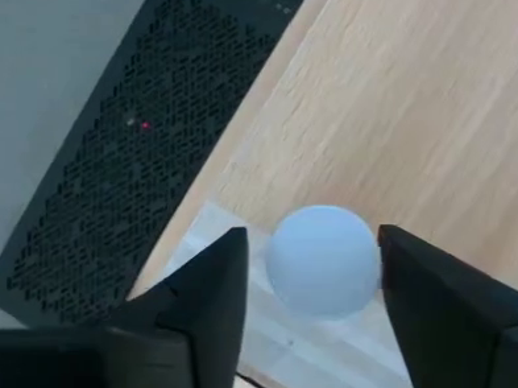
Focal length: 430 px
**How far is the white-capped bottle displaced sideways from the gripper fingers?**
Right by 0.1 cm.

